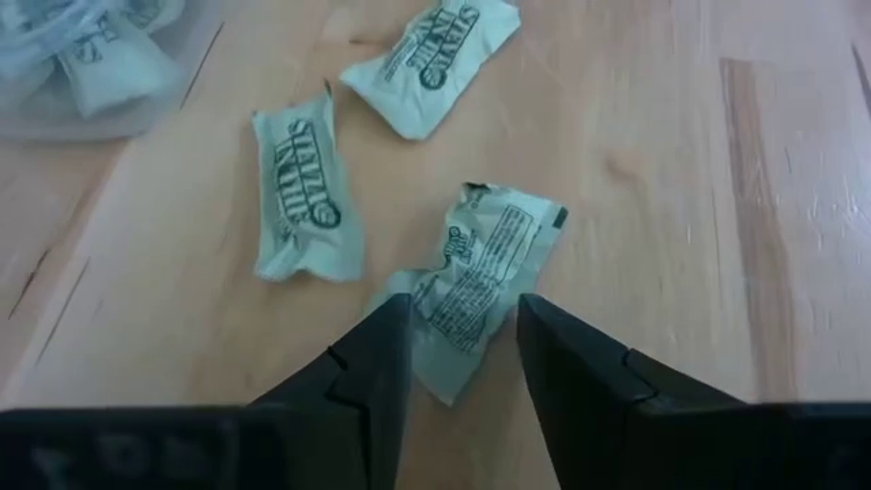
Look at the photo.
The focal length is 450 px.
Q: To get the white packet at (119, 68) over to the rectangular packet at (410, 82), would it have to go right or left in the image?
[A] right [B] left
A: A
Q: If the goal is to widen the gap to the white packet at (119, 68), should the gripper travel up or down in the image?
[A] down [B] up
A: A
